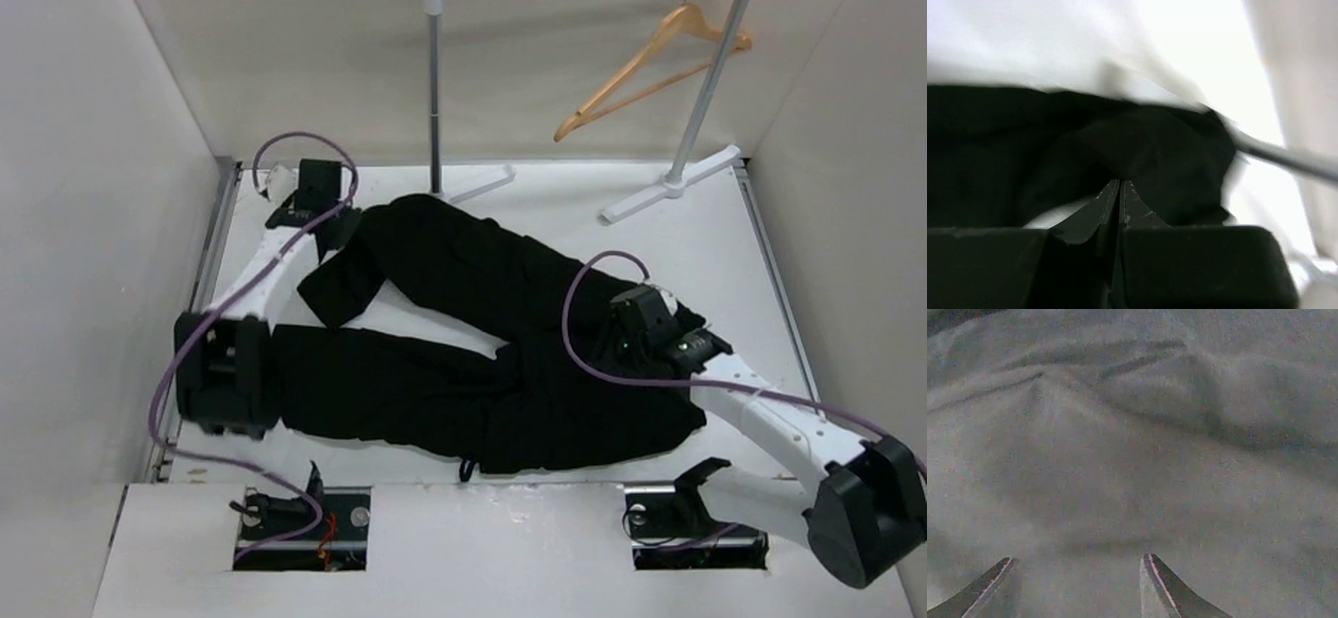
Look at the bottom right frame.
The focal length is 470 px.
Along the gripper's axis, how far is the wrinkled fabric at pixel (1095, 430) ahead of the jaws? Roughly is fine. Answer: 4 centimeters
